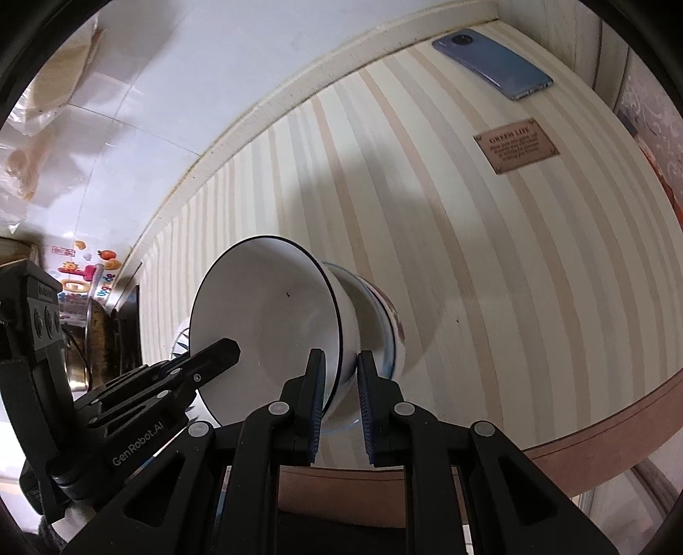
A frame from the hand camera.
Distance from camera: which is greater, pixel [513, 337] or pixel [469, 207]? Pixel [469, 207]
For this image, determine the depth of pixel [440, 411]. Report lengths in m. 0.19m
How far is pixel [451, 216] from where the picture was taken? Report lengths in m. 0.20m
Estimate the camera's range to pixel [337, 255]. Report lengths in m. 0.26m
